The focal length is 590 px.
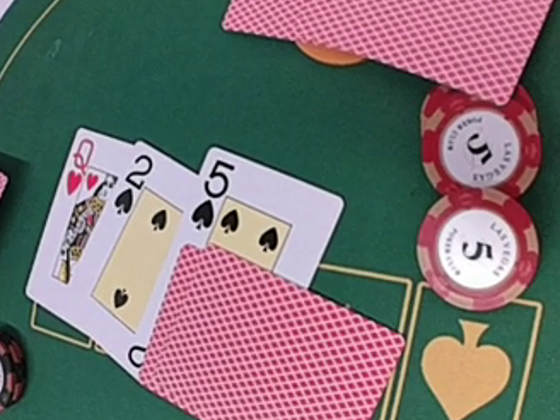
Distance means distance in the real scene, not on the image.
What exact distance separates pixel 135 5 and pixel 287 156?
0.119 meters

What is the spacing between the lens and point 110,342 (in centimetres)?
24.7

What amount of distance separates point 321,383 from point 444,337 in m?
0.048

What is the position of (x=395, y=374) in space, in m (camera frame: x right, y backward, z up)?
(0.040, -0.194, -0.056)

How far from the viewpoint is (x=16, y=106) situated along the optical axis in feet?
0.989

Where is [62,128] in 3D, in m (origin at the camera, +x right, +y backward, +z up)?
(-0.109, -0.281, 0.042)

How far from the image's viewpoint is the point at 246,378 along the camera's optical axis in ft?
0.712

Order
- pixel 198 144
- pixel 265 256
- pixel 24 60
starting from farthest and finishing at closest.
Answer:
pixel 24 60, pixel 198 144, pixel 265 256

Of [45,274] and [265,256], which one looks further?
[45,274]

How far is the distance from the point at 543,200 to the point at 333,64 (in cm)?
9.3

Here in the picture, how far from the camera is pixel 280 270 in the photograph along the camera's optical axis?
0.218 meters

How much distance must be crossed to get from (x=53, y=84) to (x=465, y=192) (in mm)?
216

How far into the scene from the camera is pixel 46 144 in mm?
284

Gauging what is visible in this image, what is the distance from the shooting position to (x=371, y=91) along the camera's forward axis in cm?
21.4

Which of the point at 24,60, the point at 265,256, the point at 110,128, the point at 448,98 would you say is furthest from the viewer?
the point at 24,60

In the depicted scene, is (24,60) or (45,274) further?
(24,60)

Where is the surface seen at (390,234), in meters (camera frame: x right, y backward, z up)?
(0.038, -0.203, -0.008)

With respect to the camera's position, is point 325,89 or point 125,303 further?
point 125,303

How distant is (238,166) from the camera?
0.233m

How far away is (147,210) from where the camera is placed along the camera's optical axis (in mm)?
249

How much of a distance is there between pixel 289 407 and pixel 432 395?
0.054m

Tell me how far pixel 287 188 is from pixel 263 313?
0.048 meters

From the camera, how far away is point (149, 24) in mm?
267
